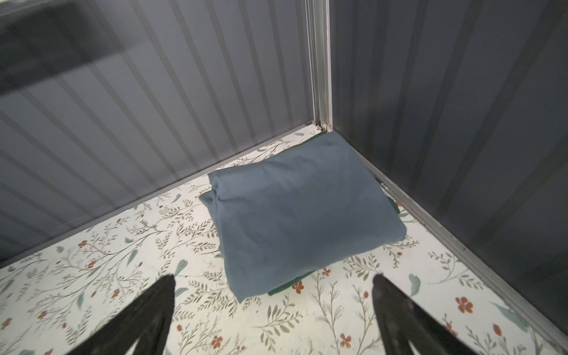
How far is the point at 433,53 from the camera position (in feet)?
0.798

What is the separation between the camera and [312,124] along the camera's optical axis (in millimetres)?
536

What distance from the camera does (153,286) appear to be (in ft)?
0.266

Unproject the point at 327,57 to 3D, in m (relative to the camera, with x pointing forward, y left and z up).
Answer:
(0.453, -0.123, 0.245)

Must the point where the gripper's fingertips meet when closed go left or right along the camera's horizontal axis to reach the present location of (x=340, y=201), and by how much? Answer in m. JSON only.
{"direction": "right", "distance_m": 0.100}

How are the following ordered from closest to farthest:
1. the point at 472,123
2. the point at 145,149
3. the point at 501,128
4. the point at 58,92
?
the point at 501,128 < the point at 472,123 < the point at 58,92 < the point at 145,149

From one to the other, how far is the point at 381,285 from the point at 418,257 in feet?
0.815

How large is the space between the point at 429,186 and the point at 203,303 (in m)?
0.401

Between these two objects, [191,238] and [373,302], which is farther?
[191,238]

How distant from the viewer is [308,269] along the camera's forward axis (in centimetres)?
25.8

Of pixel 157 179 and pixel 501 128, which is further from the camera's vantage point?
pixel 157 179

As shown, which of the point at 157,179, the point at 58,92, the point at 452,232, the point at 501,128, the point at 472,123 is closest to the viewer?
the point at 501,128

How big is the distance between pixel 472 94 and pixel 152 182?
61.9 centimetres

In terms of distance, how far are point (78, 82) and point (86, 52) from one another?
53mm

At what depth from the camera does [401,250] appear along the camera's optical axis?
287mm

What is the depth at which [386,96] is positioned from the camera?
0.338 meters

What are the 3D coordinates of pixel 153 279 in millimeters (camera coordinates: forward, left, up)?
(348, 209, -174)

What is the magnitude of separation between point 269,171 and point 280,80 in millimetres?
242

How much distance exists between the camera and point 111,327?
0.062 m

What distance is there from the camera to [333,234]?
26.6cm

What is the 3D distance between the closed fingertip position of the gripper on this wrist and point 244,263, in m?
0.197

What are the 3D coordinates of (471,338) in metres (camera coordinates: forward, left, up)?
(0.216, -0.215, -0.168)

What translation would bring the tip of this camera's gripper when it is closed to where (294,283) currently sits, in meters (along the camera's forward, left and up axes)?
(0.197, -0.032, -0.101)

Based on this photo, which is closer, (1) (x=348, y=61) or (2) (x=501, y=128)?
(2) (x=501, y=128)

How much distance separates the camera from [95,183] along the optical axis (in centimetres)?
46.5

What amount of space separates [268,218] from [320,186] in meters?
0.096

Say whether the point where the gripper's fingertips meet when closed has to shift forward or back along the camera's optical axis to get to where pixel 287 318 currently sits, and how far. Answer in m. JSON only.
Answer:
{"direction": "forward", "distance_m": 0.173}
